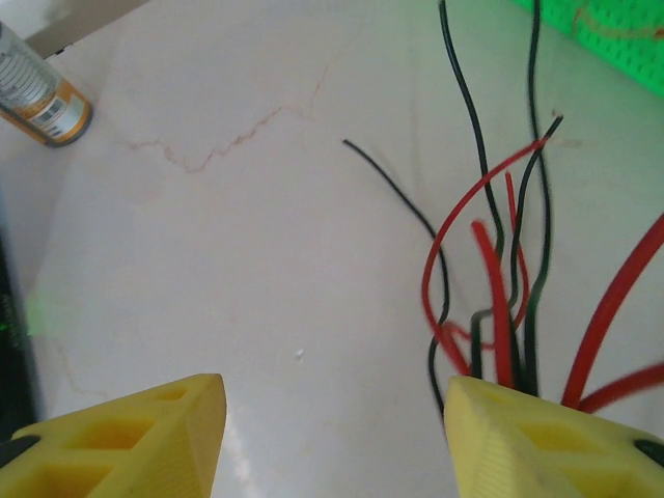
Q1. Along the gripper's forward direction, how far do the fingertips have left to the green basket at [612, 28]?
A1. About 19.6 cm along the axis.

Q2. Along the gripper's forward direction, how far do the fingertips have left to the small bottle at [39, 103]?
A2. About 24.7 cm along the axis.

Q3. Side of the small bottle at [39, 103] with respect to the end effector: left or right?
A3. Left, judging by the image.

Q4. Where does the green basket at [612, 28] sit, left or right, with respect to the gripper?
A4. Right, as far as I can tell.

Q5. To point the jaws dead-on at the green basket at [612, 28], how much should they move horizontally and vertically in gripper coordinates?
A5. Go 15.9 cm to the right and 8.1 cm up.

